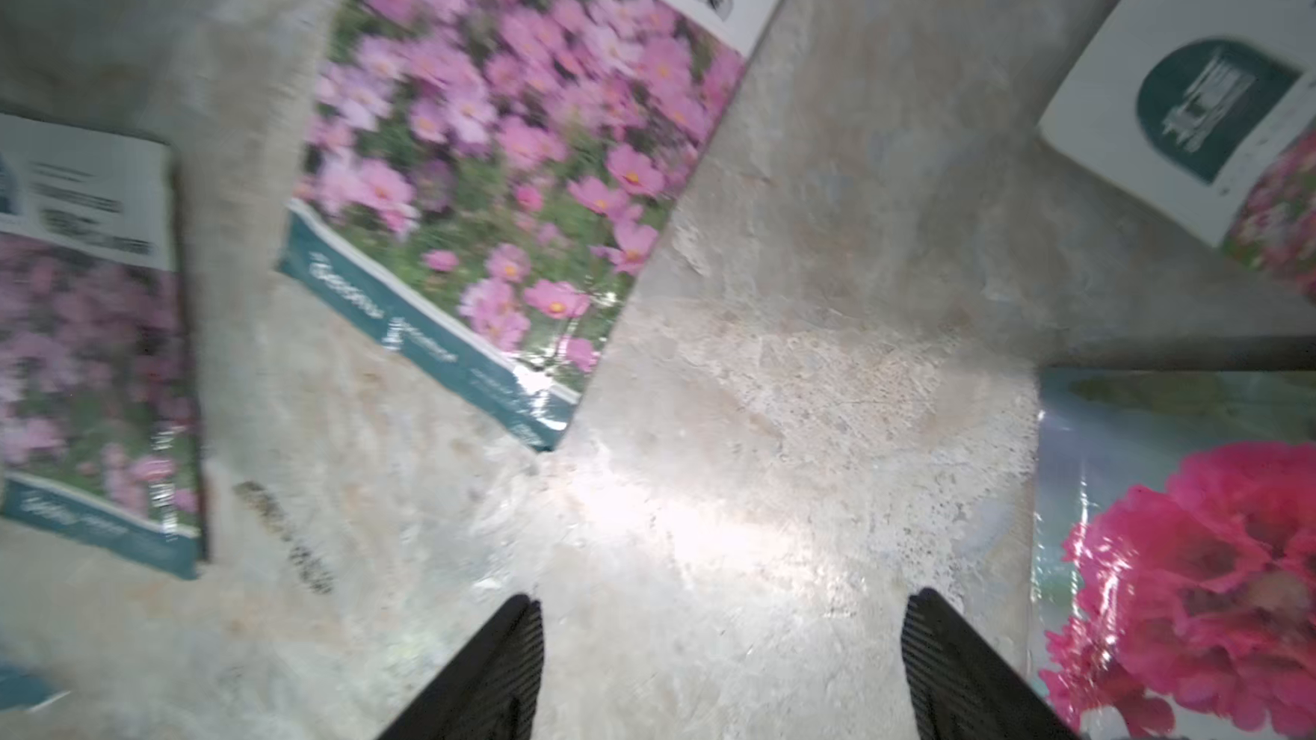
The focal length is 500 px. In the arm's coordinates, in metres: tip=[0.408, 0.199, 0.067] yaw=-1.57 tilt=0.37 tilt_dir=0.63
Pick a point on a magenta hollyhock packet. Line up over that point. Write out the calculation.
Magenta hollyhock packet: pixel (551, 24)
Going straight down, the gripper lands at: (757, 481)
Offset right in the picture ≈ -0.060 m
Offset up in the picture ≈ 0.122 m
Picture right, in the arm's axes = (cos(yaw), sin(yaw)) = (cos(-1.57), sin(-1.57)) = (0.001, -1.000)
Picture up, in the arm's axes = (-sin(yaw), cos(yaw)) = (1.000, 0.001)
Move = offset right * picture right + offset up * picture up = -0.060 * (0.001, -1.000) + 0.122 * (1.000, 0.001) = (0.122, 0.060) m
Target = tip + move = (0.408, 0.199) + (0.122, 0.060) = (0.530, 0.259) m
Length of the move = sqrt(0.122^2 + 0.060^2) = 0.136 m
Lined up before the move (within 0.02 m)? 0.136 >= 0.02, so no
